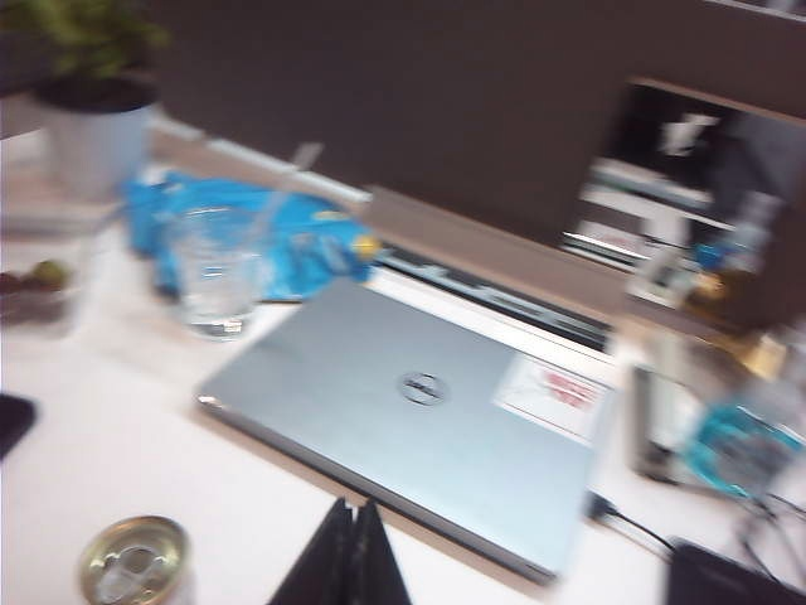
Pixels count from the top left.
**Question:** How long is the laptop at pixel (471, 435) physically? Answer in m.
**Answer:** 0.314

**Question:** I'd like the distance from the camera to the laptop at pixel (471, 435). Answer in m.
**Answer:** 0.485

